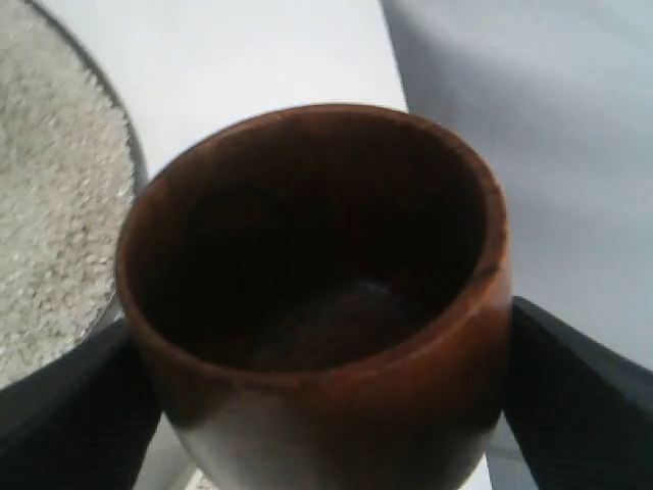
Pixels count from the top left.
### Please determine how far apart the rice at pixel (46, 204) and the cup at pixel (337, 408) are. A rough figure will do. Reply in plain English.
Looks like 0.21 m.

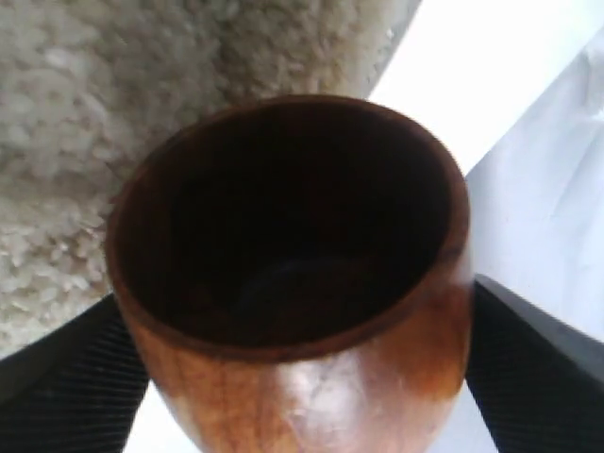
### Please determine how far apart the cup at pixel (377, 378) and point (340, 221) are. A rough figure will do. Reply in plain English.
Looks like 0.06 m.

